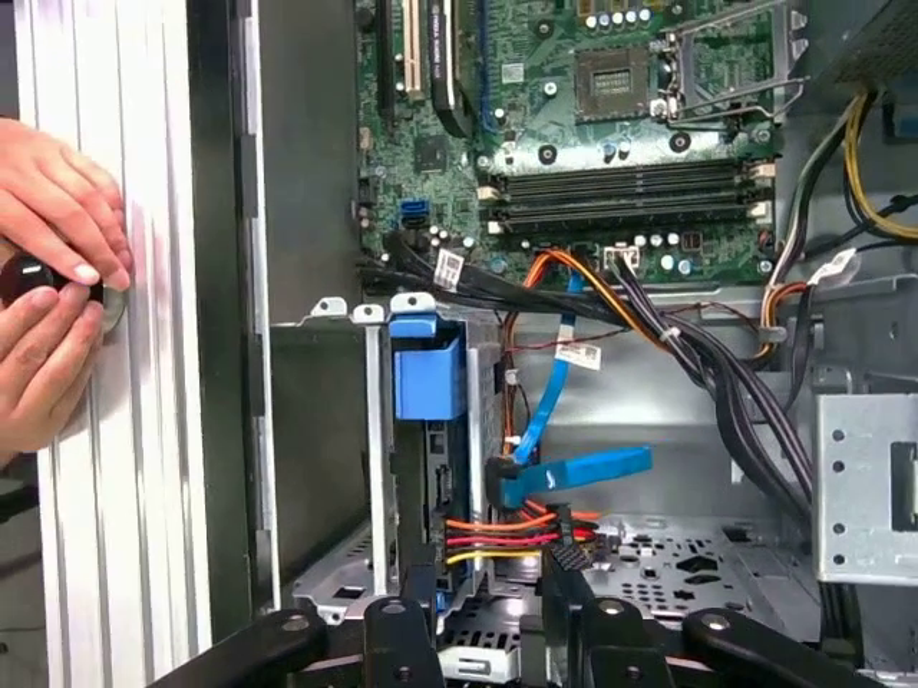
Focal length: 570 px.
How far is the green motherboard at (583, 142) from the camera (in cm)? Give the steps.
Physical span ≈ 24.4 cm
Endpoints: (360, 142), (778, 142)
Span in the image = 778 − 360 = 418 px
Distance = focal length × physical span / span in the image = 570 × 24.4 / 418 = 33.3 cm
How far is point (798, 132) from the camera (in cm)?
31.9
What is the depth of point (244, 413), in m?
0.22
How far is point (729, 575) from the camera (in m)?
0.28
